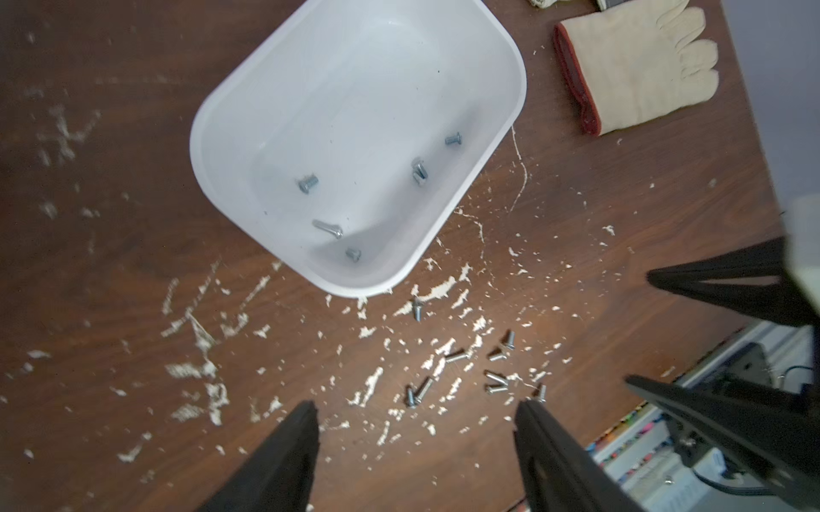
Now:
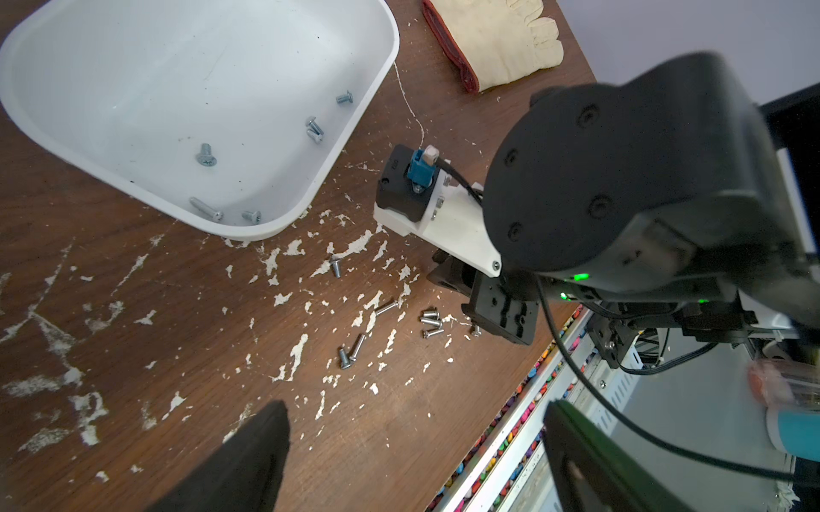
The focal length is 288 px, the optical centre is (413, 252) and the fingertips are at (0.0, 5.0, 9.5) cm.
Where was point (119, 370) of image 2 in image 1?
[239, 371]
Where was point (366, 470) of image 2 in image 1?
[412, 499]
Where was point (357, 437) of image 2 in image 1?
[410, 469]
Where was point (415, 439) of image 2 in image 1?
[460, 484]
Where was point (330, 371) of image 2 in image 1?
[396, 405]
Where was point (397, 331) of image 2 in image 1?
[462, 380]
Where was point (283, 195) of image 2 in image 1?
[386, 241]
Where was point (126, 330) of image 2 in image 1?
[247, 339]
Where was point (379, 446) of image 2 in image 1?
[427, 481]
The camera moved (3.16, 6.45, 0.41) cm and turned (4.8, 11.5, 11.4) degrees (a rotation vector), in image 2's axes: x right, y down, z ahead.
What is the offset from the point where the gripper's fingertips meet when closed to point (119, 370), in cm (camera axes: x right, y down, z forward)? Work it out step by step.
Same point in image 1: (239, 371)
Lens distortion: small
Without the rotation = (239, 371) rotated by (-4.8, -11.5, -11.4) degrees = (174, 468)
Parallax in y = 468 - 370 = 98 px
Pixels from centre = 468 - 252 = 216 px
Depth = (focal length * move down - pixels from centre * move ahead) / parallax = (288 * 6.45 - 216 * 0.41) / 98 = (1857.6 - 88.56) / 98 = 1769.04 / 98 = 18.1 cm
Right of the camera: about -18.6 cm
Down from the camera: about 7.0 cm
From the fingertips = (right, down, depth) - fingertips = (-18.6, 7.0, 18.1) - (0.0, 5.0, 9.5) = (-18.6, 2.0, 8.6) cm
Between the fingers? no
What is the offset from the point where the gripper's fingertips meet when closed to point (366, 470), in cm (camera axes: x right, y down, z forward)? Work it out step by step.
Same point in image 1: (412, 499)
Lens distortion: small
Without the rotation = (412, 499) rotated by (-4.8, -11.5, -11.4) degrees = (408, 546)
Parallax in y = 546 - 470 = 76 px
Pixels from centre = 546 - 252 = 294 px
Depth = (focal length * move down - pixels from centre * move ahead) / parallax = (288 * 6.45 - 294 * 0.41) / 76 = (1857.6 - 120.54) / 76 = 1737.06 / 76 = 22.9 cm
Right of the camera: about -3.8 cm
Down from the camera: about 16.3 cm
From the fingertips = (right, down, depth) - fingertips = (-3.8, 16.3, 22.9) - (0.0, 5.0, 9.5) = (-3.8, 11.3, 13.4) cm
Between the fingers? no
